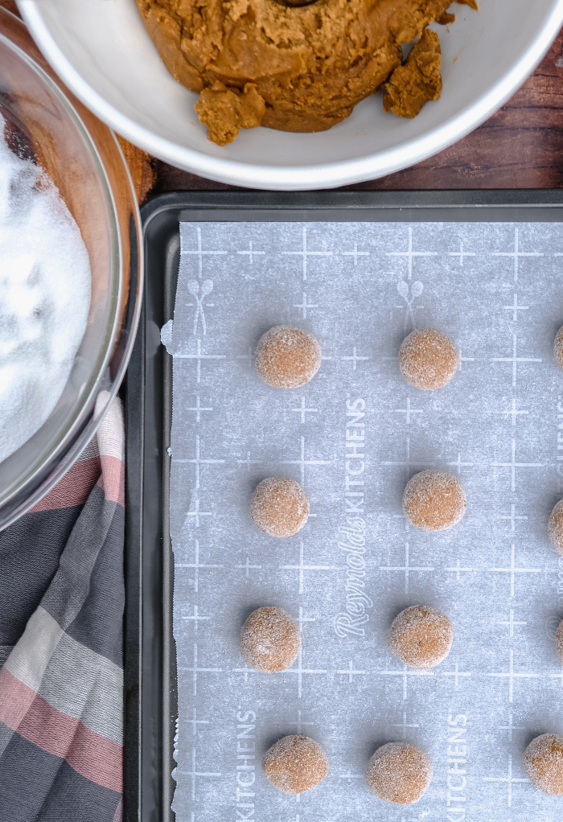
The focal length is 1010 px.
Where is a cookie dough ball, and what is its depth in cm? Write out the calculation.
Position in the image: (269, 639)
Edges: (266, 671), (273, 607)
Span in pixels = sqrt((273 - 266)**2 + (671 - 607)**2) = 64 px
True span ~ 3.1 cm
Depth = focal length * true span / span in pixels = 1010 * 3.1 / 64 = 48.9 cm
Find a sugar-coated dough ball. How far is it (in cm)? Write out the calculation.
Position in the image: (400, 773)
Edges: (366, 778), (432, 768)
Span in pixels = sqrt((432 - 366)**2 + (778 - 768)**2) = 67 px
True span ~ 3.1 cm
Depth = focal length * true span / span in pixels = 1010 * 3.1 / 67 = 46.7 cm
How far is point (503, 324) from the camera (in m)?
0.486
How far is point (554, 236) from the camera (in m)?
0.479
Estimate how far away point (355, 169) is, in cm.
38.7
